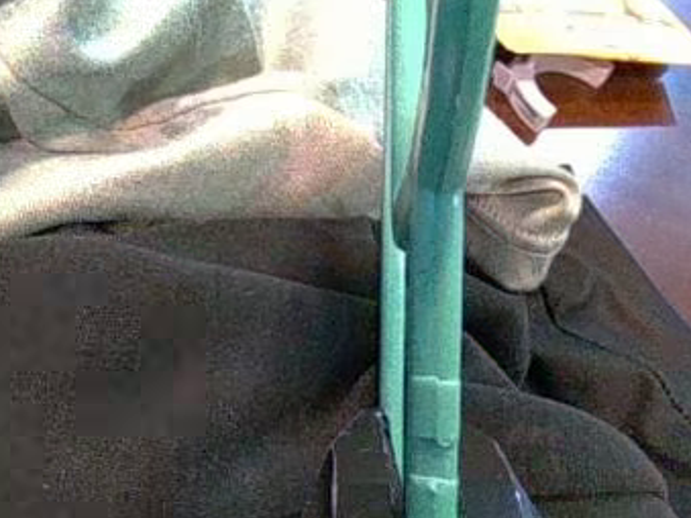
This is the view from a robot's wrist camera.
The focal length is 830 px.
**Question:** ok so pixel 274,290 and pixel 616,343, which one is further away from the camera in this shot
**Answer:** pixel 616,343

**Question:** Please determine how far apart pixel 616,343 and pixel 125,298 are. Roughly is fine.
**Answer:** about 18 cm

**Question:** Give me the depth of pixel 518,502. Roughly is fine.
**Answer:** about 8 cm

**Question:** Tell me the distance from the camera to pixel 188,366. Roughly is fine.
**Answer:** about 14 cm

**Question:** How far does pixel 530,164 lie from the point of view of this shot? Roughly is fine.
**Answer:** about 19 cm

**Question:** Pixel 649,186 nearer to the lens than pixel 125,298?
**Answer:** no

